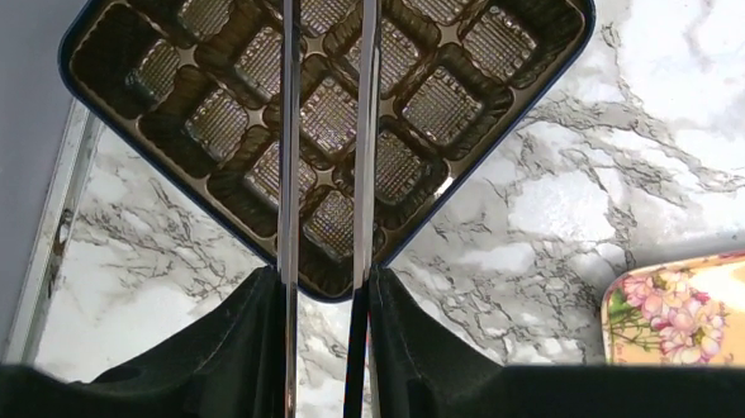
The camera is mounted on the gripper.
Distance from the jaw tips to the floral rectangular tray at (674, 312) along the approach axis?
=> ~5.5 centimeters
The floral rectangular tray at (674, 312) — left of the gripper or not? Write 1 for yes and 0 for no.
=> 0
